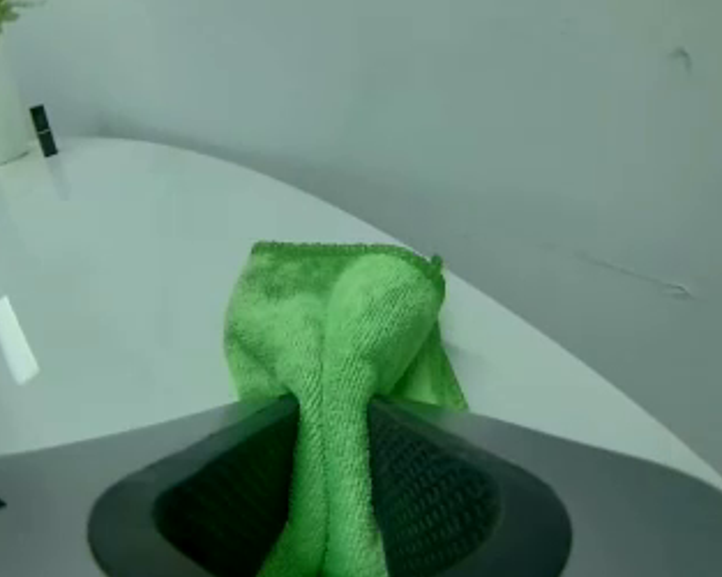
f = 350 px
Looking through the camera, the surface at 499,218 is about 0.22 metres away.
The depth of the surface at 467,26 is 0.16 metres.
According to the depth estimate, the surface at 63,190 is 0.29 metres from the camera.
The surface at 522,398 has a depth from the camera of 0.14 metres.
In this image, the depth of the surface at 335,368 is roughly 0.11 metres.
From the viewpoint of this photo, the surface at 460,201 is 0.23 metres away.
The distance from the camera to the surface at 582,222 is 0.19 metres.
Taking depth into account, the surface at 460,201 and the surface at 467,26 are 0.11 metres apart.
